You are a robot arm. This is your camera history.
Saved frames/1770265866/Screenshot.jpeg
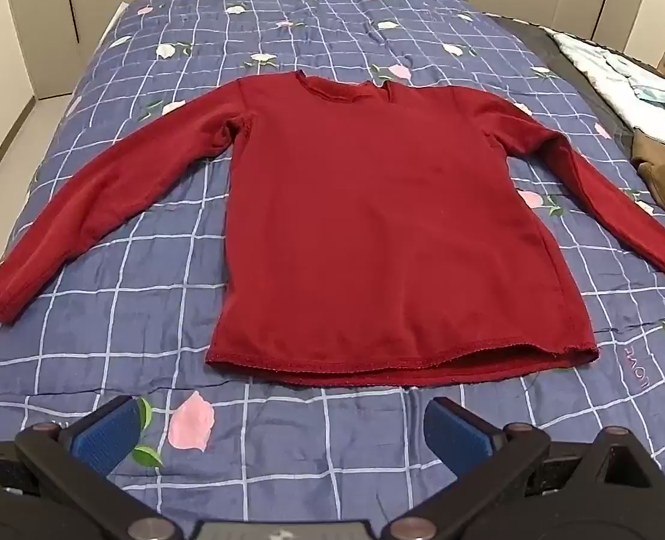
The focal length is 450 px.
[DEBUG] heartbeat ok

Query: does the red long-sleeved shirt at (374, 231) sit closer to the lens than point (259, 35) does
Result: yes
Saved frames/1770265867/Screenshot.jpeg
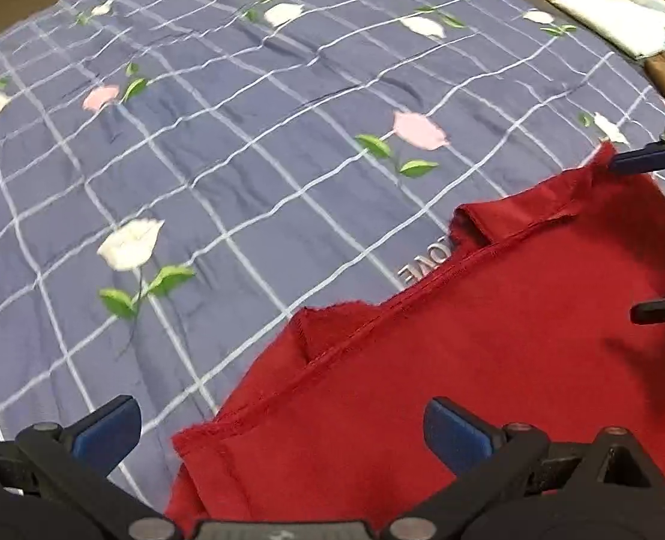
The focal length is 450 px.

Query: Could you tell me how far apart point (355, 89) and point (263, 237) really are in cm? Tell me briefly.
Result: Somewhere around 19.4 centimetres.
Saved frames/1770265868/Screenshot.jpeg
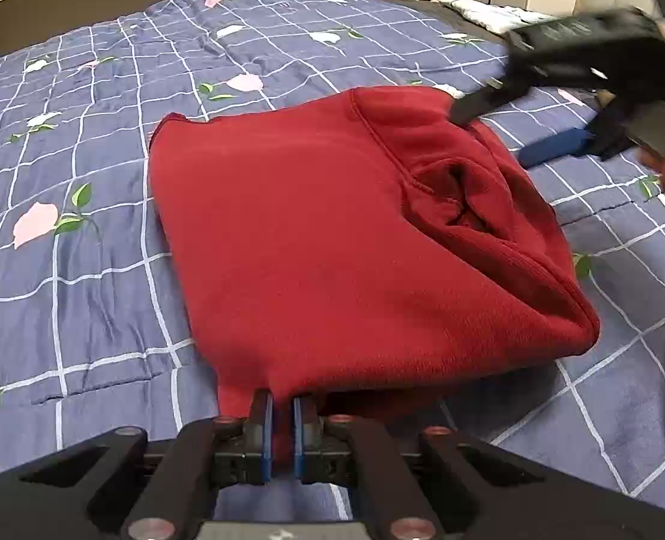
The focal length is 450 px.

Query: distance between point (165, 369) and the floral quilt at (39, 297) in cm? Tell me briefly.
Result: ~10.5 centimetres
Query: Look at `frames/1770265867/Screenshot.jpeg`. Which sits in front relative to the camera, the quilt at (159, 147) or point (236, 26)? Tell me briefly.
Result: The quilt at (159, 147).
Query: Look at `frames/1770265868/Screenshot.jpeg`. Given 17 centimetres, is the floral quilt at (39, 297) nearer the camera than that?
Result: no
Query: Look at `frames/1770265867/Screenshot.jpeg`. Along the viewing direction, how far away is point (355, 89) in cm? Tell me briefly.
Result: Roughly 39.8 centimetres.
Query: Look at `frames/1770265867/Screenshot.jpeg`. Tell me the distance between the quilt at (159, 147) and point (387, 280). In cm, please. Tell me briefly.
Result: Somewhere around 21.5 centimetres.
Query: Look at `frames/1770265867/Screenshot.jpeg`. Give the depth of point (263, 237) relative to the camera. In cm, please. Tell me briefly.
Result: Estimated at 29.7 centimetres.
